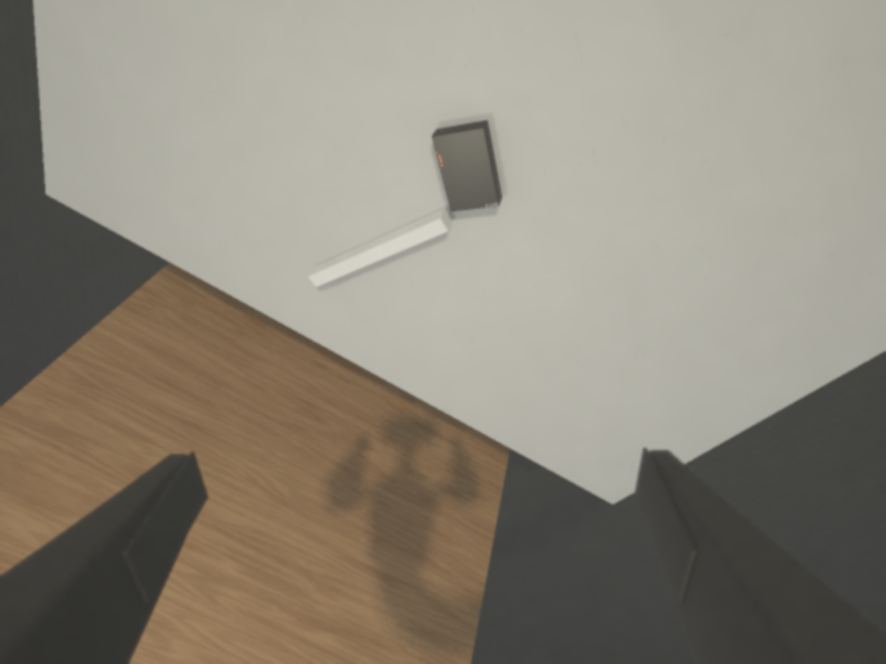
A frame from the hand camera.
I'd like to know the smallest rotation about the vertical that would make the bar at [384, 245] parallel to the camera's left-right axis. 31 deg
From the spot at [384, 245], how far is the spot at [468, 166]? 111 mm
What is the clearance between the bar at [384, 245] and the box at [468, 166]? 10 mm
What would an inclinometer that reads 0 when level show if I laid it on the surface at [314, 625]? 90 deg
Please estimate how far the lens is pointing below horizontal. 47 deg
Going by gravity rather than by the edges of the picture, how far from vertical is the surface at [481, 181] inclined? 90 deg
